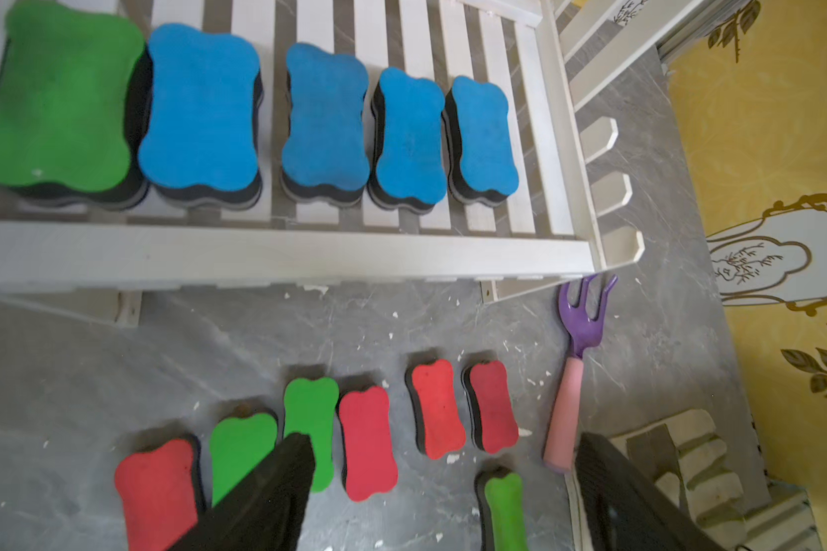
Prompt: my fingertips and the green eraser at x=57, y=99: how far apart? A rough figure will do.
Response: 7 inches.

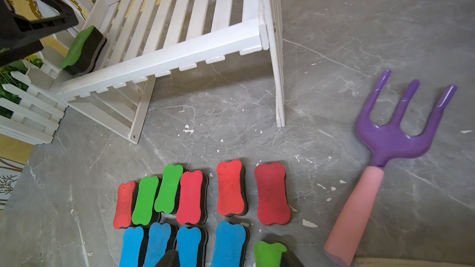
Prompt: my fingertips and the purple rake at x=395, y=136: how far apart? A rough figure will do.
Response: 9 inches.

